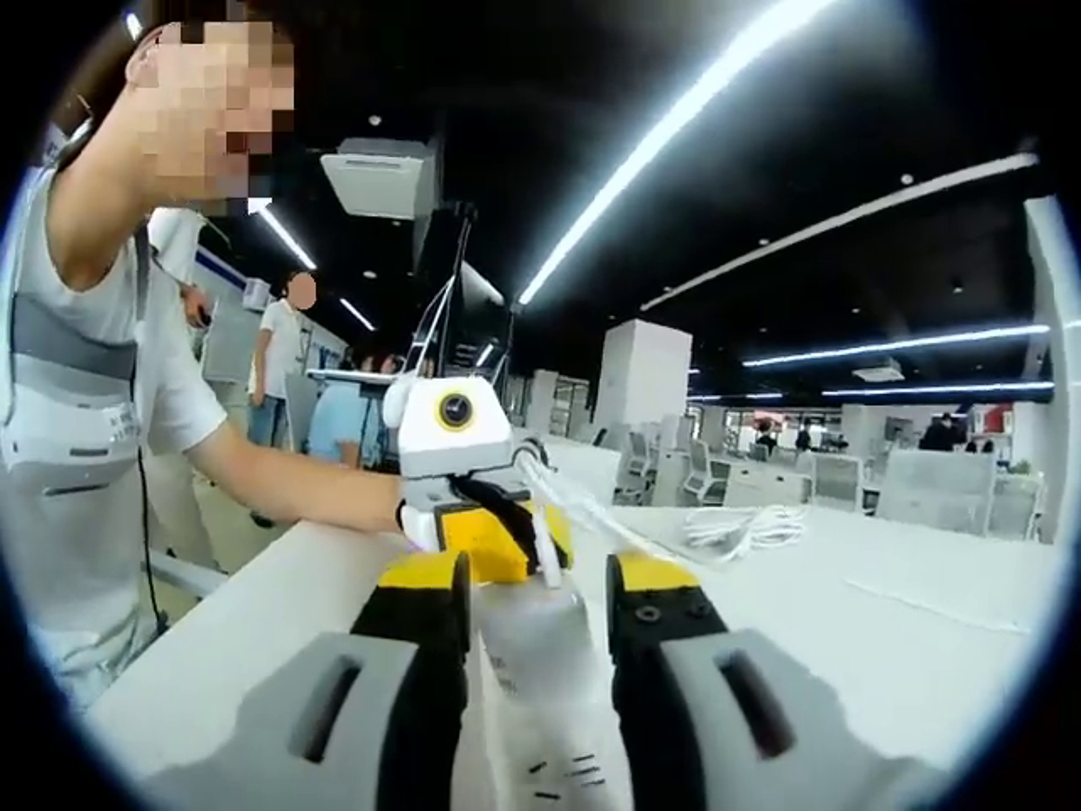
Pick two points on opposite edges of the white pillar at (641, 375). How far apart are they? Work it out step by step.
True size ≈ 131.2 cm
Edge pixels: (601, 371), (687, 380)
Size in the image = √((687 − 601)² + (380 − 371)²) = 86 px
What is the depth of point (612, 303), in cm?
492.7
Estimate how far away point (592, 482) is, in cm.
214.5
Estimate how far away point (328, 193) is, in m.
2.663
